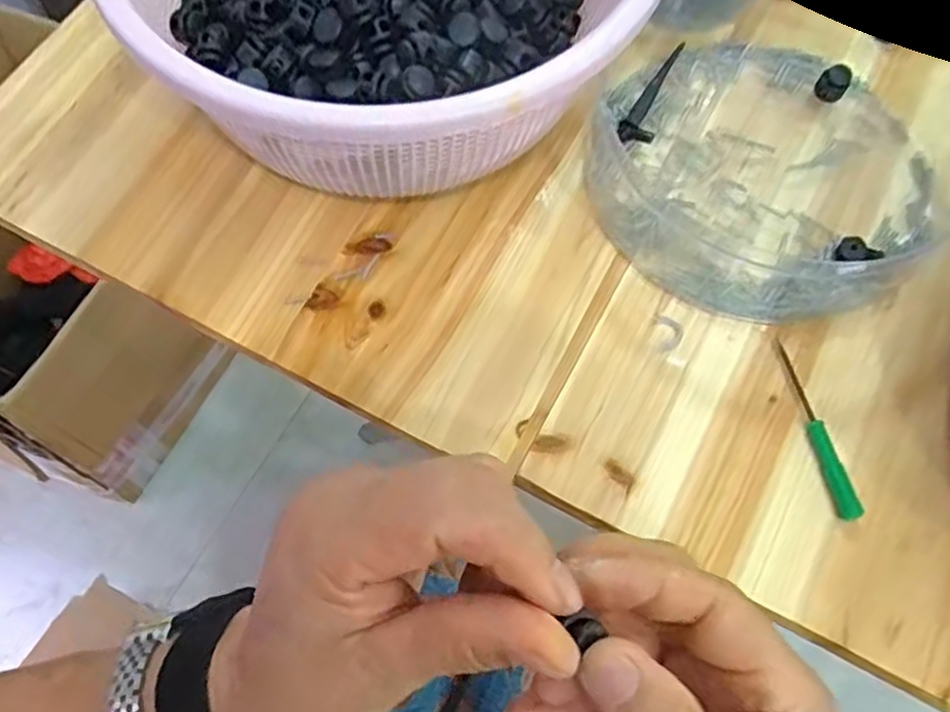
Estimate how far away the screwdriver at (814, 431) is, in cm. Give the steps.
Opposite edges: (774, 342), (854, 521)
Physical size across the line of sight ≈ 9.7 cm
Apparent size = √((854 - 774)² + (521 - 342)²) = 196 px
Focal length ≈ 720 px
Distance = focal length × physical size / apparent size = 720 × 9.7 / 196 = 35.6 cm
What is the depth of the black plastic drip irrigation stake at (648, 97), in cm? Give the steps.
Opposite edges: (682, 42), (647, 143)
Physical size across the line of sight ≈ 6.3 cm
Apparent size = √((682 - 647)² + (143 - 42)²) = 107 px
Distance = focal length × physical size / apparent size = 720 × 6.3 / 107 = 42.4 cm
